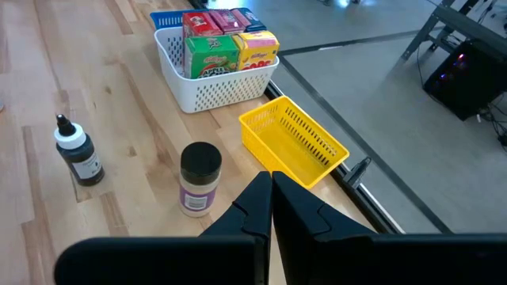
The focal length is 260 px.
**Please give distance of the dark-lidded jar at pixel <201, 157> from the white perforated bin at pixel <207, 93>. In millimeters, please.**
approx. 175 mm

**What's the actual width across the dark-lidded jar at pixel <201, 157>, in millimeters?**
approx. 44 mm

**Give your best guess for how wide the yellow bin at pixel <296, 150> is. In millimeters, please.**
approx. 114 mm

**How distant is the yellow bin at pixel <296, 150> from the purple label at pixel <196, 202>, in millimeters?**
approx. 210 mm

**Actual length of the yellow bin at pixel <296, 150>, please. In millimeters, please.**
approx. 162 mm

